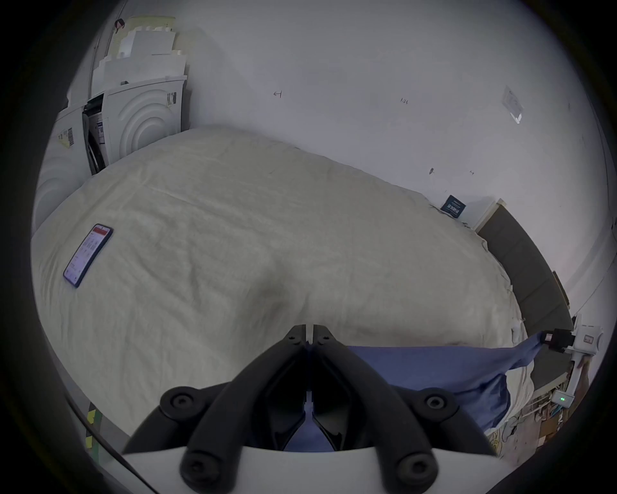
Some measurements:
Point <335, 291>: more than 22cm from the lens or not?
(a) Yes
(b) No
a
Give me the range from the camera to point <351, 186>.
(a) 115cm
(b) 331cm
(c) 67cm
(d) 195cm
c
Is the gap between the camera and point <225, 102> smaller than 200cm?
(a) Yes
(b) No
a
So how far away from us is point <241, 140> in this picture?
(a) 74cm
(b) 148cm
a
